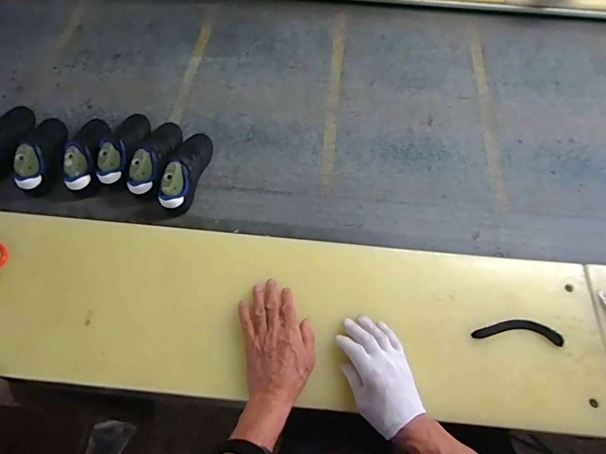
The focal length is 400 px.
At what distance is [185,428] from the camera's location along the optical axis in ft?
3.84

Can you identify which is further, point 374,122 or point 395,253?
point 374,122

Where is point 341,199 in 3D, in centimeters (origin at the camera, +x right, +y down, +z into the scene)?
(7.8, -5.4, 80.5)

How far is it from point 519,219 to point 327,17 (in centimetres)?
71.9

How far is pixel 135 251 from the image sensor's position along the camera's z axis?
0.70 meters

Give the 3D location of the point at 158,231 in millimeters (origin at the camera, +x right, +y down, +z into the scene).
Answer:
(-254, 7, 708)

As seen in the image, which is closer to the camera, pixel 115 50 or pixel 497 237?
pixel 497 237

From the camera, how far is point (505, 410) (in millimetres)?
573

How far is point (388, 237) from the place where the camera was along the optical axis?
0.77 meters

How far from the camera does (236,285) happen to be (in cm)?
70.9

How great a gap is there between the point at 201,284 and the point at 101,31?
30.00 inches

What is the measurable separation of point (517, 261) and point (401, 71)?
55.1 cm

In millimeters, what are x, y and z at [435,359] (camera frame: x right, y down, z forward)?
(205, 205, 621)

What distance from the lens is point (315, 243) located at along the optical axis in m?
0.69

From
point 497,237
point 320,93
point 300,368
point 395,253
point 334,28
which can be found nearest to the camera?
point 300,368

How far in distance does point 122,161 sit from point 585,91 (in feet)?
3.48

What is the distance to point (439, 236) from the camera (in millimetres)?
770

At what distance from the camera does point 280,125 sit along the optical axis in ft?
2.96

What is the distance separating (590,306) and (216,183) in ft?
2.28

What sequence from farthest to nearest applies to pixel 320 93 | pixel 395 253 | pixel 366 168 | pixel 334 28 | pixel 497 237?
1. pixel 334 28
2. pixel 320 93
3. pixel 366 168
4. pixel 497 237
5. pixel 395 253

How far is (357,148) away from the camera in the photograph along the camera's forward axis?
34.14 inches

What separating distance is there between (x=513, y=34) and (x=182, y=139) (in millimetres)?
871

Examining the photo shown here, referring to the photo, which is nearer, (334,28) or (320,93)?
(320,93)
